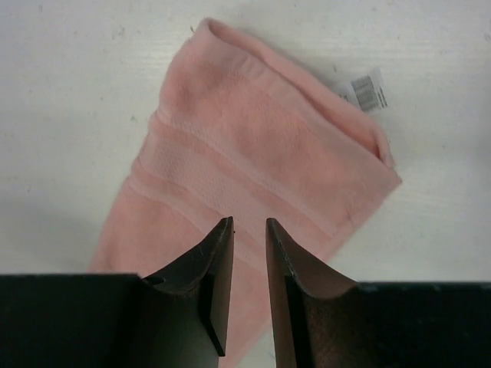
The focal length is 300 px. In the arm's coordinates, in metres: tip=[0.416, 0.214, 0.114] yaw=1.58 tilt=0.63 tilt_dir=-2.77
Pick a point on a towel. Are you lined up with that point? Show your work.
Towel: at (253, 153)
Spot straight below the gripper: (281, 175)
Error right in the picture ≈ -0.023 m
Error up in the picture ≈ 0.017 m
Picture right, in the arm's axes = (cos(yaw), sin(yaw)) = (cos(1.58), sin(1.58)) = (-0.009, 1.000)
Picture up, in the arm's axes = (-sin(yaw), cos(yaw)) = (-1.000, -0.009)
Move = error right × picture right + error up × picture up = -0.023 × (-0.009, 1.000) + 0.017 × (-1.000, -0.009) = (-0.017, -0.023) m
New position = tip + move = (0.416, 0.214) + (-0.017, -0.023) = (0.399, 0.191) m
Length of the move = √((-0.017)² + (-0.023)²) = 0.029 m
Lined up (within 0.02 m)? 0.029 ≥ 0.02, so no
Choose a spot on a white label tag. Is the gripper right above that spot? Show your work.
White label tag: at (367, 91)
Spot straight below the gripper: (281, 175)
Error right in the picture ≈ 0.059 m
Error up in the picture ≈ 0.064 m
Picture right, in the arm's axes = (cos(yaw), sin(yaw)) = (cos(1.58), sin(1.58)) = (-0.009, 1.000)
Picture up, in the arm's axes = (-sin(yaw), cos(yaw)) = (-1.000, -0.009)
Move = error right × picture right + error up × picture up = 0.059 × (-0.009, 1.000) + 0.064 × (-1.000, -0.009) = (-0.065, 0.058) m
New position = tip + move = (0.416, 0.214) + (-0.065, 0.058) = (0.351, 0.272) m
Length of the move = √((-0.065)² + 0.058²) = 0.087 m
Lined up (within 0.02 m)? 0.087 ≥ 0.02, so no
